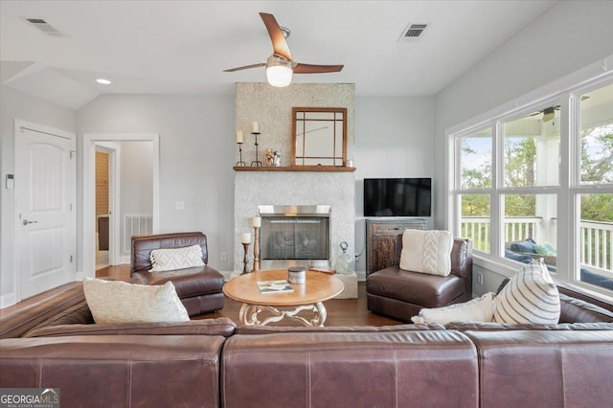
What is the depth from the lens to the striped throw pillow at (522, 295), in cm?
133.8
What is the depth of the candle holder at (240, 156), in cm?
397.5
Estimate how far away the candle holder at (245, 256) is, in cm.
355.9
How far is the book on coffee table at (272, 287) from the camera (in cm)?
232.2
